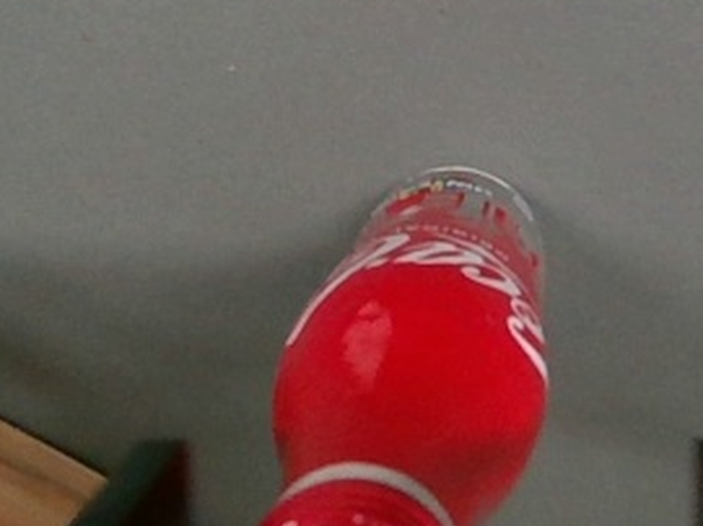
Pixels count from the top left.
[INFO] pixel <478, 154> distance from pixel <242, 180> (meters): 0.071
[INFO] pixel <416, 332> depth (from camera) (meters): 0.184
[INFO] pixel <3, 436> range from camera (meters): 0.322
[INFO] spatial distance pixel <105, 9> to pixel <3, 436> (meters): 0.131
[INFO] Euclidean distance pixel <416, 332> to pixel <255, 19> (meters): 0.143
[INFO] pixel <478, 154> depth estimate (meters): 0.294
